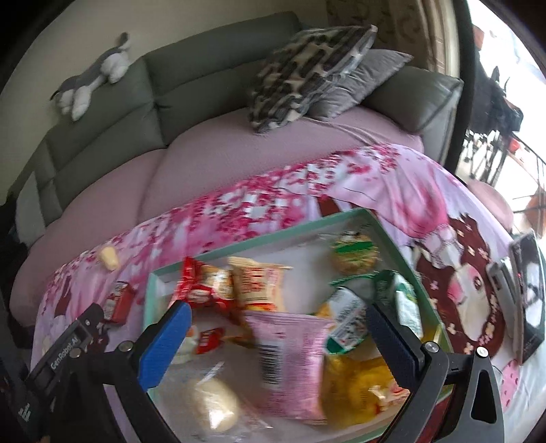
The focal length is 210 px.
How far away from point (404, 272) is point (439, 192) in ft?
0.644

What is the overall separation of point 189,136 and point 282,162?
460 millimetres

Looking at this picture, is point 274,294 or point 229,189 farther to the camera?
point 229,189

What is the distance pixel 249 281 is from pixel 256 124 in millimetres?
441

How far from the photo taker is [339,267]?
0.225 meters

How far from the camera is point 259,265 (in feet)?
0.705

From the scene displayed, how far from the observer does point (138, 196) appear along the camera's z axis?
52.4cm

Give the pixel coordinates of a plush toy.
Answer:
(96, 75)

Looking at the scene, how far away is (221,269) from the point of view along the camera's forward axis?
20.7 centimetres

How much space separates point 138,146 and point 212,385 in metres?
0.988

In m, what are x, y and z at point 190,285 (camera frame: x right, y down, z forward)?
(-0.089, 0.046, 0.201)

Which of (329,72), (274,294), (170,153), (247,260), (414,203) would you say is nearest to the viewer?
(274,294)

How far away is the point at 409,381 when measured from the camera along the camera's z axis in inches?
2.16

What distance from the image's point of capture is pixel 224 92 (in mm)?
698

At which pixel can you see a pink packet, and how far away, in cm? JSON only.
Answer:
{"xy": [290, 361], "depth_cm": 12.9}

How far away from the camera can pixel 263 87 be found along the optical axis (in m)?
0.448

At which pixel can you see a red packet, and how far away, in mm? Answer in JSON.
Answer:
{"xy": [201, 290], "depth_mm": 188}

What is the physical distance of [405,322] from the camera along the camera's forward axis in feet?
0.423

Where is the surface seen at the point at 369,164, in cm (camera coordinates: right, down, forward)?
(16.9, -13.9, 34.0)

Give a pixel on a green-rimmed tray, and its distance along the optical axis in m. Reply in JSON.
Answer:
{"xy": [259, 239], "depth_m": 0.247}

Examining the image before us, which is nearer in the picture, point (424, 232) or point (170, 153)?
point (424, 232)
